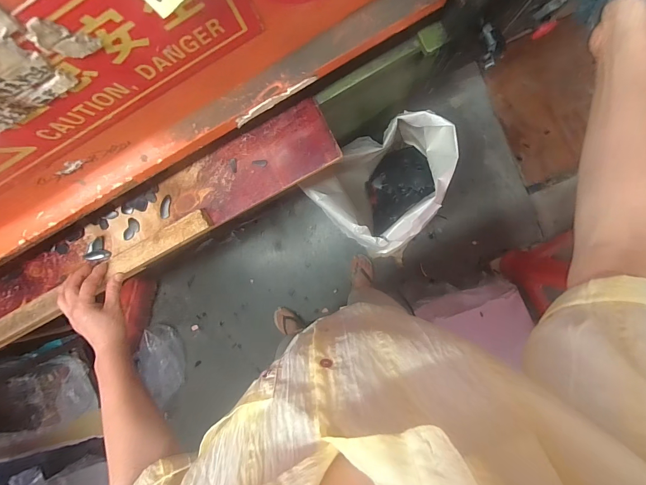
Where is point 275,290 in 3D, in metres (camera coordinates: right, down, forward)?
(-0.209, 0.211, 1.434)

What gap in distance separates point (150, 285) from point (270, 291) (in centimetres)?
52.6

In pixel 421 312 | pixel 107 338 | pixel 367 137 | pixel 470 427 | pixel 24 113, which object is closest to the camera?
pixel 470 427

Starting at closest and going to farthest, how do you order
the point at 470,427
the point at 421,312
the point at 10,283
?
the point at 470,427
the point at 10,283
the point at 421,312

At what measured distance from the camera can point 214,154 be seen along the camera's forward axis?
50.2 centimetres

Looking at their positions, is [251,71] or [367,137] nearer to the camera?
[251,71]

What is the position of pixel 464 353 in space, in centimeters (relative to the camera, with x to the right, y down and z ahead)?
(11.1, 8.7, 25.9)

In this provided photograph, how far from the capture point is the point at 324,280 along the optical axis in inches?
54.98

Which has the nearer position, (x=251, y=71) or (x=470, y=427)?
(x=470, y=427)

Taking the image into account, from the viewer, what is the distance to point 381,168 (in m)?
1.280

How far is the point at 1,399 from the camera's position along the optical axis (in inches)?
47.94

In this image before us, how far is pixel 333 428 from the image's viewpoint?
0.771 feet

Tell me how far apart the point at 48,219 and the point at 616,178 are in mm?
645

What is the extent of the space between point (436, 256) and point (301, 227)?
1.884ft

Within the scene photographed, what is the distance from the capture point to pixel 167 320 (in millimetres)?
1459

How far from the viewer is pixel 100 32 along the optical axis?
228mm

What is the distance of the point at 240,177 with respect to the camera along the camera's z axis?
1.647 feet

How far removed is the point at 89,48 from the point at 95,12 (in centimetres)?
3.0

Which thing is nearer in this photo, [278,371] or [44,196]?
[278,371]

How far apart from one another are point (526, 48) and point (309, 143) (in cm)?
111.1

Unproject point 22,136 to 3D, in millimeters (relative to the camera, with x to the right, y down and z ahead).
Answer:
(-261, -93, 286)

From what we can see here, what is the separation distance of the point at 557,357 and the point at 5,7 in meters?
0.415

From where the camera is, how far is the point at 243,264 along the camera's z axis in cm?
144.0
